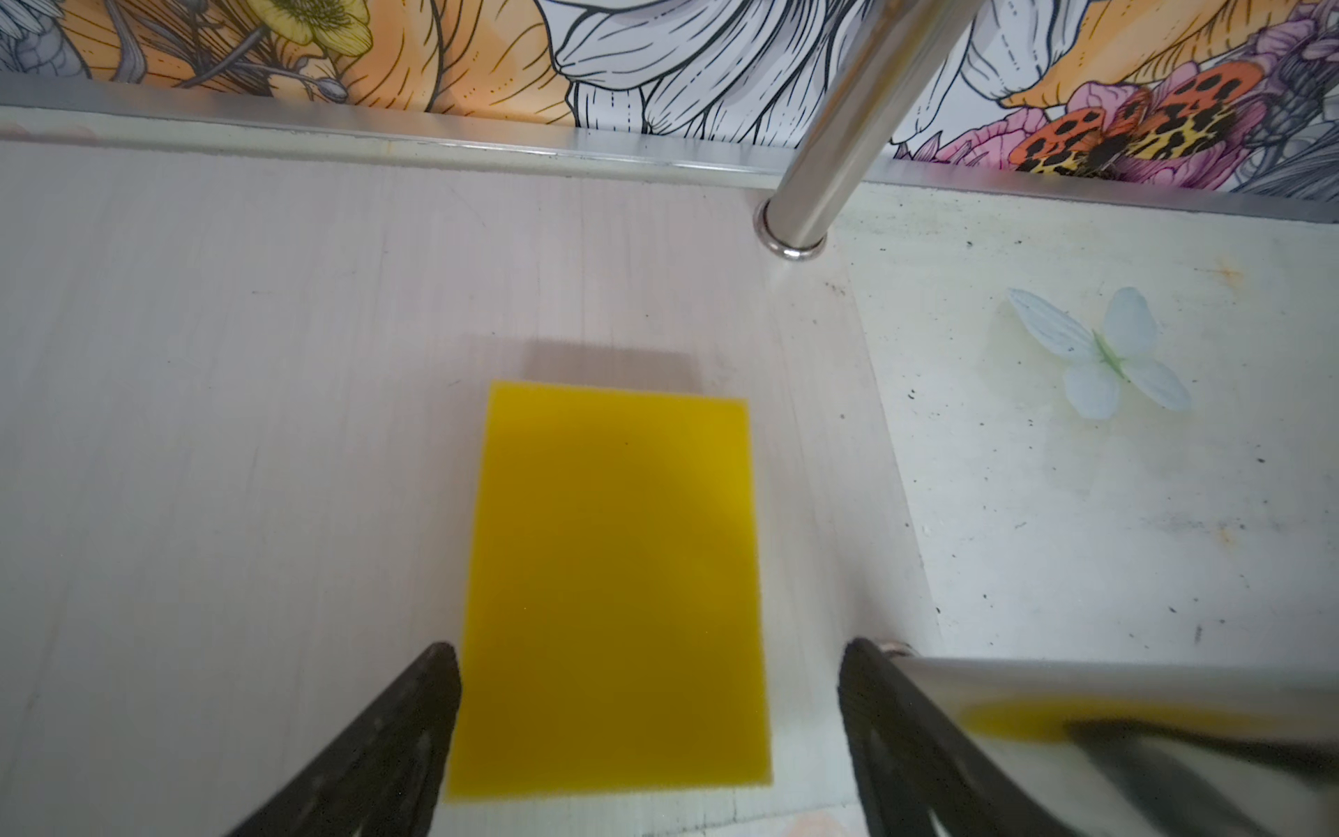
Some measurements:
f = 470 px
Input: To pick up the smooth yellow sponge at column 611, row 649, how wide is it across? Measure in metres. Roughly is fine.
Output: 0.07
